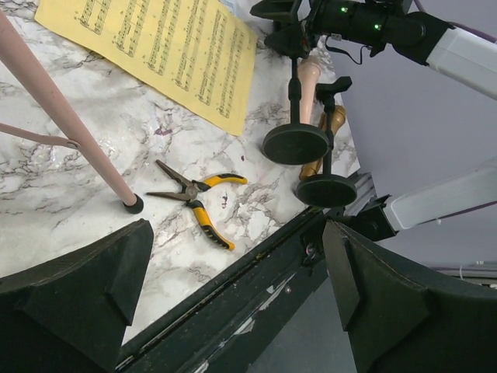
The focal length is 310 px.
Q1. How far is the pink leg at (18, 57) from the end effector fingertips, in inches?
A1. 5.0

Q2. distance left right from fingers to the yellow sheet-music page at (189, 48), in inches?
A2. left: 3.3

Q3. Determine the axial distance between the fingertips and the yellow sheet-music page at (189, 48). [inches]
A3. 14.1

